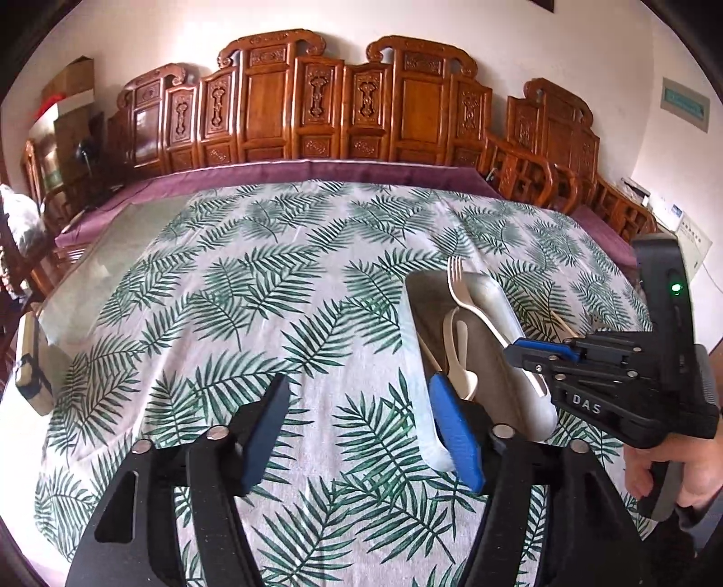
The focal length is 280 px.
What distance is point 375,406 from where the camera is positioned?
9.81 inches

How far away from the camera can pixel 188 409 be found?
0.224 meters

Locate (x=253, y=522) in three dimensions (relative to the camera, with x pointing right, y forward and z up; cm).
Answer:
(-8.7, 16.2, -17.4)

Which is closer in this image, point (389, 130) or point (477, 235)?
point (477, 235)

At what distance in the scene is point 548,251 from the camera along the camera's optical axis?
483 millimetres

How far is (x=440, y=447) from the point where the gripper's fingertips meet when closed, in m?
0.101

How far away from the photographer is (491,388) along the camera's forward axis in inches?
10.39

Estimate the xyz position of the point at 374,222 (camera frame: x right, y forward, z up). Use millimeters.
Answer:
(24, 485, 153)

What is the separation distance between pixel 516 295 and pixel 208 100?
1461mm

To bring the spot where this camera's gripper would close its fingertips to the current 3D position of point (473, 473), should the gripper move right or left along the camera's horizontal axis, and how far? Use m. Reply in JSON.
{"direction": "right", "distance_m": 0.035}

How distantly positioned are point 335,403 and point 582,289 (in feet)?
1.607

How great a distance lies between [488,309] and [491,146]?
3.602 feet

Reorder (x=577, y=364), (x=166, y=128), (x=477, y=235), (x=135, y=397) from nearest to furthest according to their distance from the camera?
(x=577, y=364) < (x=135, y=397) < (x=477, y=235) < (x=166, y=128)

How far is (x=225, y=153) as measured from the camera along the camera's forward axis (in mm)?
1056

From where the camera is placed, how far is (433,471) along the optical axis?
0.206 m

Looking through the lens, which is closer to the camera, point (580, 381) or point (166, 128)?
point (580, 381)

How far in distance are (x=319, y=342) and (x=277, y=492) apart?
162 millimetres

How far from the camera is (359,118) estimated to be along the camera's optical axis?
1.018 metres

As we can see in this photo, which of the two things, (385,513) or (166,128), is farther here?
(166,128)

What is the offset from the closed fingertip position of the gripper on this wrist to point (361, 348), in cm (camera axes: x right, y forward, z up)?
(0.1, 16.4, -0.9)

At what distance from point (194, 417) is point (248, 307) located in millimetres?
151

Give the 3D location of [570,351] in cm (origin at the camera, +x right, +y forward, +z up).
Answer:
(15.6, 16.3, -3.3)

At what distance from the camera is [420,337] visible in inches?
11.81

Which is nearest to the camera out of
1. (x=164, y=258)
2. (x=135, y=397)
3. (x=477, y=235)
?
(x=135, y=397)

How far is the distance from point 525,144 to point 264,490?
1.599 m

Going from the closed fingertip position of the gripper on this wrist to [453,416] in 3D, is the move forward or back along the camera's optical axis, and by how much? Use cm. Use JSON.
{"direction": "back", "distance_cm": 3.5}

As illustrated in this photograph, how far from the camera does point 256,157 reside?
1.089 m
